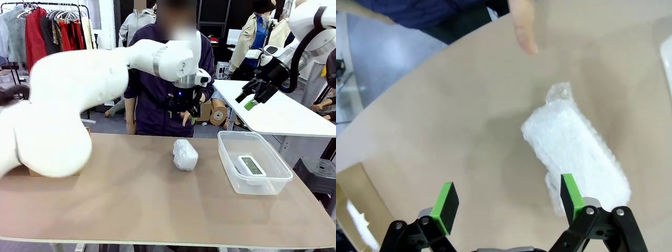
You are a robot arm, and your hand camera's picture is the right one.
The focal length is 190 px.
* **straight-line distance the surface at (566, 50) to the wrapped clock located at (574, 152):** 0.139m
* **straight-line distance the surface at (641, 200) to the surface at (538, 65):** 0.274m
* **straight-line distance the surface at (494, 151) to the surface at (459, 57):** 0.150m
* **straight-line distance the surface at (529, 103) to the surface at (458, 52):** 0.128m
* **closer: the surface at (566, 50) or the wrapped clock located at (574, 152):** the wrapped clock located at (574, 152)
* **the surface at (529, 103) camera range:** 0.255m
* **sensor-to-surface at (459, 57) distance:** 0.262m
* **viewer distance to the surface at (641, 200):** 0.245m
